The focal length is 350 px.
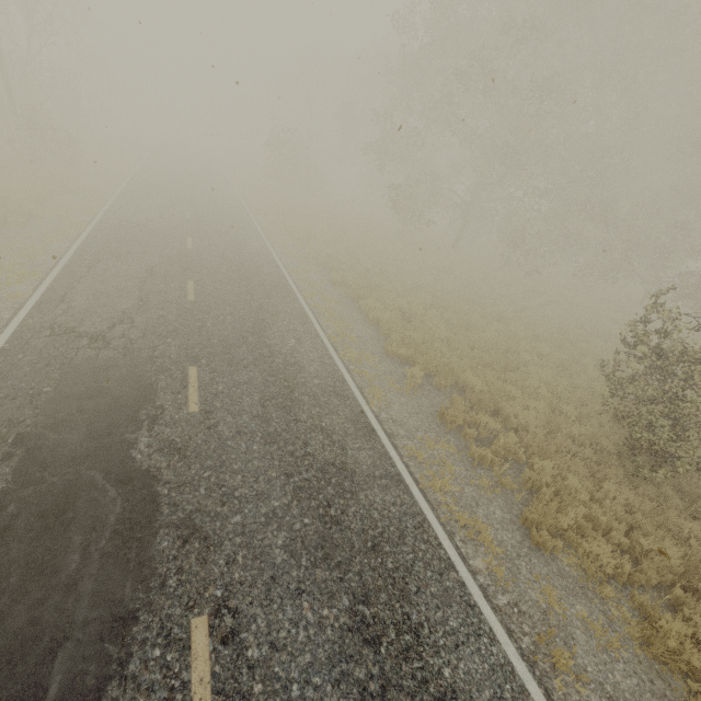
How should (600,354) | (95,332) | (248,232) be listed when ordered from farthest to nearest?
1. (248,232)
2. (600,354)
3. (95,332)

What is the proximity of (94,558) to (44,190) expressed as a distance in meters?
19.8

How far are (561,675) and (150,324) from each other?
10.1 metres

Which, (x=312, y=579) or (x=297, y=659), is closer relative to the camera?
(x=297, y=659)

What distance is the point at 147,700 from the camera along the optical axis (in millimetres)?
3342

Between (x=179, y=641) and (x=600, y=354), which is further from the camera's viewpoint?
(x=600, y=354)

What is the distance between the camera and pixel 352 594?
4562mm

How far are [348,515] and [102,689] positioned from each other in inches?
129

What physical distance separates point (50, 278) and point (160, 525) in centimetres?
906

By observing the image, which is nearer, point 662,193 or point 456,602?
point 456,602

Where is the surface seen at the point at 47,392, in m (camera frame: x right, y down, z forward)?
(-5.47, 0.76, 6.34)

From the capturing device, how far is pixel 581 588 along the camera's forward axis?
18.4 feet

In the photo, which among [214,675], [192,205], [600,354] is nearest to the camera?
[214,675]

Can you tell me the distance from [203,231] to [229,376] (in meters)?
11.6

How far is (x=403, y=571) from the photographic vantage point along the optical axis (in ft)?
16.4

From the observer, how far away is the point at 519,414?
30.9 ft

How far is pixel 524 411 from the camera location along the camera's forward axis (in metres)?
9.34

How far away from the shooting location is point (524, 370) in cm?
1193

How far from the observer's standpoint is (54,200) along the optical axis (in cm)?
1655

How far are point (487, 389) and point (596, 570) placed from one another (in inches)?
182

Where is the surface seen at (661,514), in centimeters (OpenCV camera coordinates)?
(634, 334, 715)

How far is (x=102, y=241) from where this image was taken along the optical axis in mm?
13047
